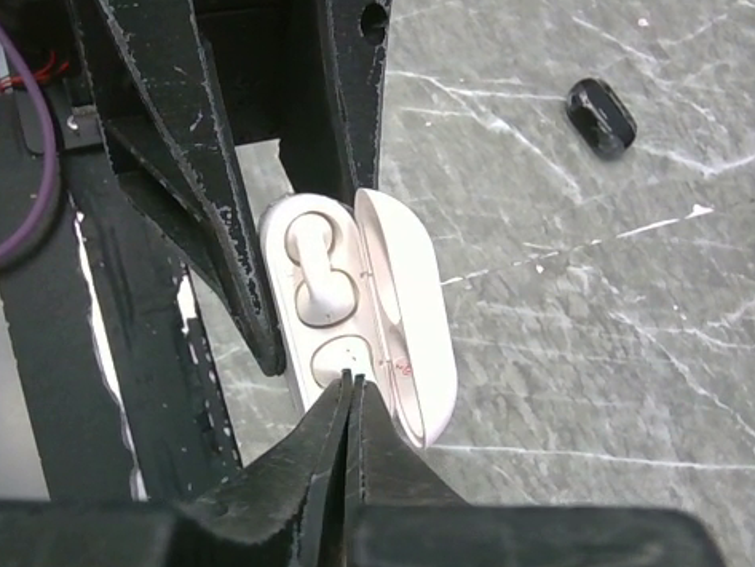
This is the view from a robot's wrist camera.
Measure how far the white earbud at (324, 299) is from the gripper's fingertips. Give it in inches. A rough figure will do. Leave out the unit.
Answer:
1
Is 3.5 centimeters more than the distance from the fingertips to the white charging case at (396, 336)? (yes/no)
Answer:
yes
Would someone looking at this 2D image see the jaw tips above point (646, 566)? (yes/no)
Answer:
yes
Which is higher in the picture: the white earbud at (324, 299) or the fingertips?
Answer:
the white earbud at (324, 299)
